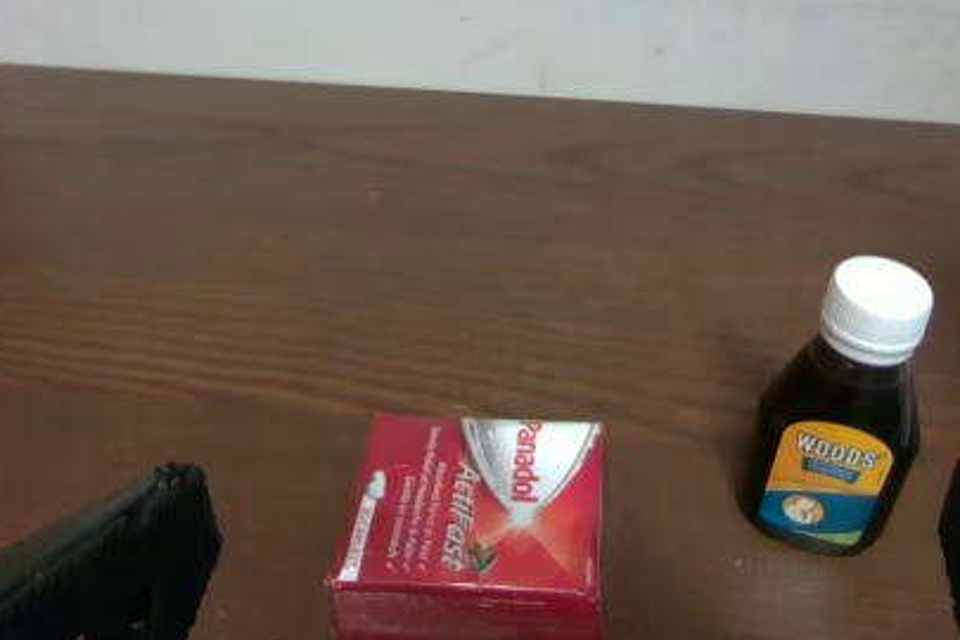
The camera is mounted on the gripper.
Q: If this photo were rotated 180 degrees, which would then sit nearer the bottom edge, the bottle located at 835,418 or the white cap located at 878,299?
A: the white cap
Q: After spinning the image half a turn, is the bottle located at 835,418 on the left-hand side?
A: yes
